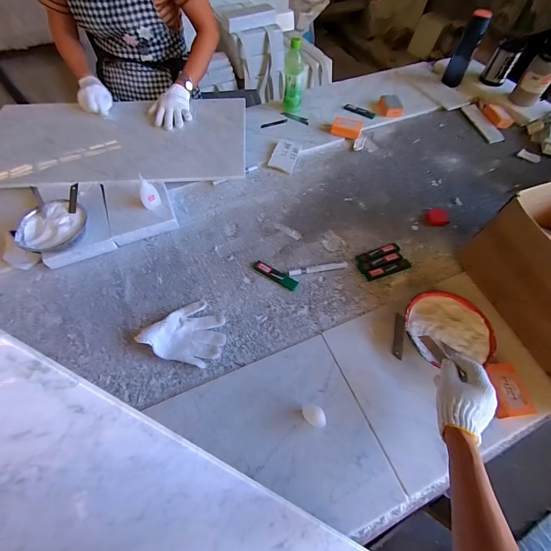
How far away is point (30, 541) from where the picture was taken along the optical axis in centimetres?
28.5

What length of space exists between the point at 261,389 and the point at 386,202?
61.9cm

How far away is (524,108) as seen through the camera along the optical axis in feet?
3.465

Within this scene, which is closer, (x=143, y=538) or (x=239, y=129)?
(x=143, y=538)

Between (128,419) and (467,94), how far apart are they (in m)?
1.454

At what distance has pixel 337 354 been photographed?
603 millimetres

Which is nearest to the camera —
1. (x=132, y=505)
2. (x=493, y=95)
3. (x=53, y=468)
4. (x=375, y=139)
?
(x=53, y=468)

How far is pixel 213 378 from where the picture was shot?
57.8 cm

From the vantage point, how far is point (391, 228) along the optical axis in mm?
796

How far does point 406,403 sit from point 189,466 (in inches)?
15.80

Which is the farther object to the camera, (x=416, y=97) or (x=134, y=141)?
(x=416, y=97)

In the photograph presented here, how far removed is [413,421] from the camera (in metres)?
0.529

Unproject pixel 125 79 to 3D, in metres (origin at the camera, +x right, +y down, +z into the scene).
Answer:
(-0.535, -0.697, 1.056)

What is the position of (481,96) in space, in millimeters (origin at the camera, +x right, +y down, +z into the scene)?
(768, -670, 1107)

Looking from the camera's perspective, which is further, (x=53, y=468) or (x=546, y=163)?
(x=546, y=163)

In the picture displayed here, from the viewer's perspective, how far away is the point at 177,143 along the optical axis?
2.946 ft

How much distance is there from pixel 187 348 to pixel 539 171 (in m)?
1.136

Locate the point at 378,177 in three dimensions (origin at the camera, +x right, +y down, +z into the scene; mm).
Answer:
(313, -300, 903)

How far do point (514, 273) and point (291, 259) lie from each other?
0.454 meters

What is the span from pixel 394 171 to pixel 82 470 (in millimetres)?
982

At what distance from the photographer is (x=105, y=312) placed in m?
0.664

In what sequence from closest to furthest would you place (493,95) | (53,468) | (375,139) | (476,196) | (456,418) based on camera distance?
(53,468), (456,418), (476,196), (375,139), (493,95)

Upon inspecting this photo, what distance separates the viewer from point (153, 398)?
562mm
